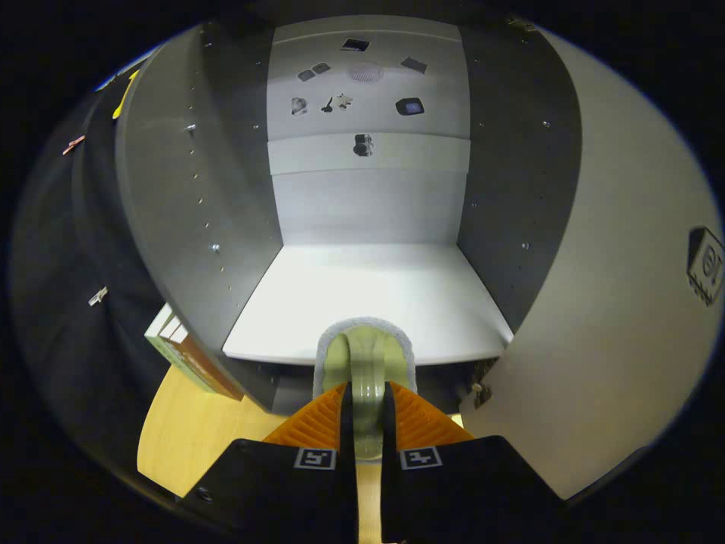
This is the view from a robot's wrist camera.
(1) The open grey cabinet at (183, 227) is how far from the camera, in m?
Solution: 0.195 m
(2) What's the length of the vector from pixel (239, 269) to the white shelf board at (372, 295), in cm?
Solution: 18.6 cm
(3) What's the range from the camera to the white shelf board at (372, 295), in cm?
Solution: 32.0 cm
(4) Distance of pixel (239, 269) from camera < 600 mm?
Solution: yes
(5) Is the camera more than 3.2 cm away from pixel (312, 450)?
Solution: yes
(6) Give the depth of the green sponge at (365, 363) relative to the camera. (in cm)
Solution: 14.6 cm
